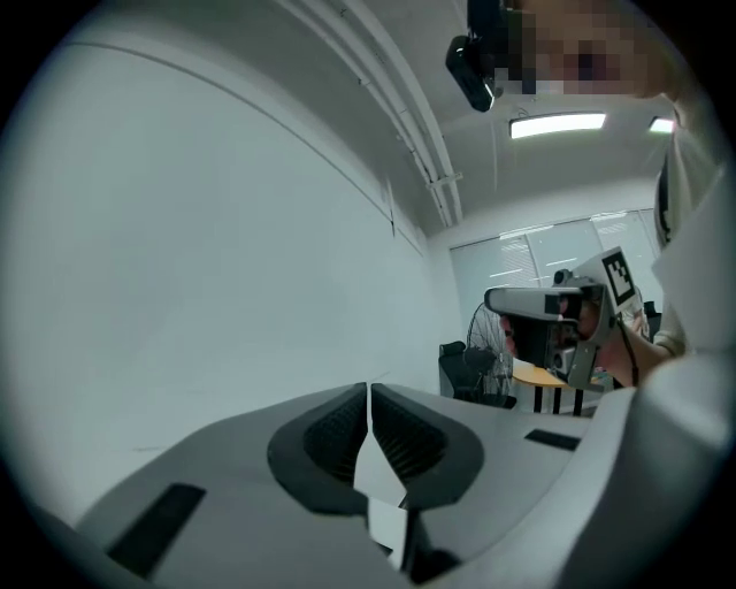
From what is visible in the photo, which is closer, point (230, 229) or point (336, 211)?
point (230, 229)

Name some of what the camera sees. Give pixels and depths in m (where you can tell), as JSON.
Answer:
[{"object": "bare white wall", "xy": [197, 254]}, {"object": "fan", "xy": [483, 344]}, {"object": "lit ceiling light", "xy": [558, 125]}, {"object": "dark chair", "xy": [457, 372], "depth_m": 1.714}]

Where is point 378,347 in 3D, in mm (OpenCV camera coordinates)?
(57, 271, 863)

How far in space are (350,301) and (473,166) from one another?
296.0 cm

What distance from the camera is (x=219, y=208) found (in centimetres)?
33.7

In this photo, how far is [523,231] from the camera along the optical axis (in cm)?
174.1

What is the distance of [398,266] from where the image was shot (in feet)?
4.197

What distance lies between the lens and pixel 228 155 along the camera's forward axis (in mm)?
345

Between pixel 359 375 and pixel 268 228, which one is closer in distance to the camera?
pixel 268 228

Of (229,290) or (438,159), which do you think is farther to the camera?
(438,159)

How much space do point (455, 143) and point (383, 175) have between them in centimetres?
144.5

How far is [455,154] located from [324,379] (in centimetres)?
307.4

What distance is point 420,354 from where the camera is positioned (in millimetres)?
1366

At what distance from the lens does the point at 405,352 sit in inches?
44.20

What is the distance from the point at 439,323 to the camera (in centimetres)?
218.7

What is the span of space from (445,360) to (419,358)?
746 millimetres

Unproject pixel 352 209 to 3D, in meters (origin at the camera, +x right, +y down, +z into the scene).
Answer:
(-0.081, -0.456, 0.874)

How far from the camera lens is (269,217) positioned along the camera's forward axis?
1.529 feet
